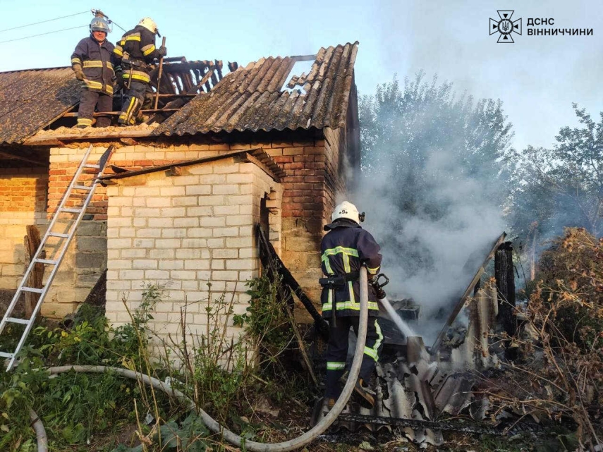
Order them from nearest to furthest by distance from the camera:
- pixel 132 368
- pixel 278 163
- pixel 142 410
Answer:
pixel 132 368
pixel 142 410
pixel 278 163

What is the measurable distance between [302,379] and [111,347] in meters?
2.30

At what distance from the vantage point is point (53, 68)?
9.45 metres

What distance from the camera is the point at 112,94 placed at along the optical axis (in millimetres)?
6953

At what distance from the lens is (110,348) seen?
4613mm

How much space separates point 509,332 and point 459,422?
1980 millimetres

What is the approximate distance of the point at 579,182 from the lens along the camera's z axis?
22.4 m

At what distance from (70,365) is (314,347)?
2.84 metres

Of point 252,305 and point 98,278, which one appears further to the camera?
point 98,278

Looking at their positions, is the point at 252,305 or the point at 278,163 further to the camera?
the point at 278,163

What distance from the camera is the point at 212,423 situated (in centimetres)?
334

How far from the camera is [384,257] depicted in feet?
29.6

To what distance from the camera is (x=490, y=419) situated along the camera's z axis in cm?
381

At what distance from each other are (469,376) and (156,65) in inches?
303

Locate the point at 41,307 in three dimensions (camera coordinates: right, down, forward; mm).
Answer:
(-4234, 1335, 6277)

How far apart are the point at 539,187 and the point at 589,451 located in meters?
23.6

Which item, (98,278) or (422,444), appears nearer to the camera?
(422,444)

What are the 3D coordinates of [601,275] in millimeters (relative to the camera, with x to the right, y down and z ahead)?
(2963, 487, 3795)

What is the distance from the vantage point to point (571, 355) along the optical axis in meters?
3.48

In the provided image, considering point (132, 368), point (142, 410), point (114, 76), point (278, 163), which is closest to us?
point (132, 368)

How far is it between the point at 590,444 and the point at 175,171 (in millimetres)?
4924

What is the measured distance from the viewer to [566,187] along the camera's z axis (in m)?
22.4

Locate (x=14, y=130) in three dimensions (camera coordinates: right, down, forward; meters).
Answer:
(-4.72, -1.57, 6.33)
